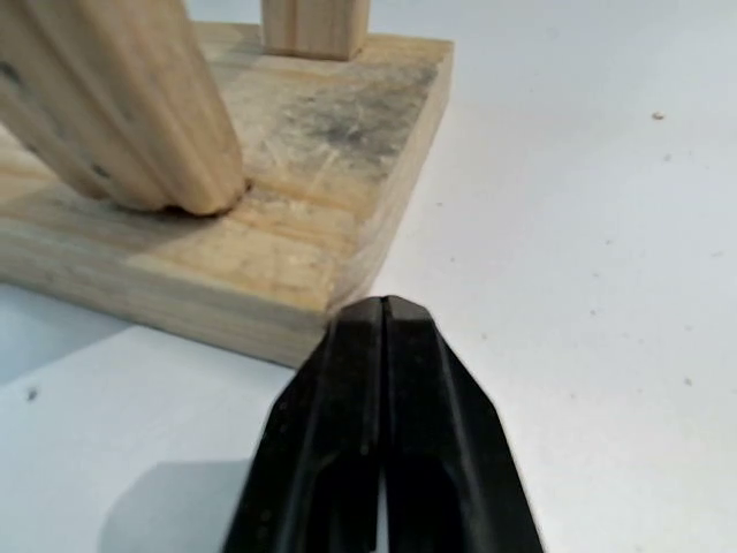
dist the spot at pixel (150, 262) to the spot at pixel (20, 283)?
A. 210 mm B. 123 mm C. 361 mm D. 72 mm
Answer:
D
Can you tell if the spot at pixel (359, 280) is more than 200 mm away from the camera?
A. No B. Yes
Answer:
A
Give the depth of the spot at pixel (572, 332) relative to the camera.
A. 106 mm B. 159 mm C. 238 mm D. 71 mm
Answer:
A
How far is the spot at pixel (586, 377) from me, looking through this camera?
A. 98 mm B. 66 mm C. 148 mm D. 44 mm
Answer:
A
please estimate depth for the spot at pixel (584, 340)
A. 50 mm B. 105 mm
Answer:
B
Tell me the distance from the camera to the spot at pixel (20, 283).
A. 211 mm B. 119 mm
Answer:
B
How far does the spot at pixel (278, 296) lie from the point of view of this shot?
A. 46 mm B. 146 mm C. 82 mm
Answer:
C
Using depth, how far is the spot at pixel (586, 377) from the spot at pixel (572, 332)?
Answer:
14 mm.
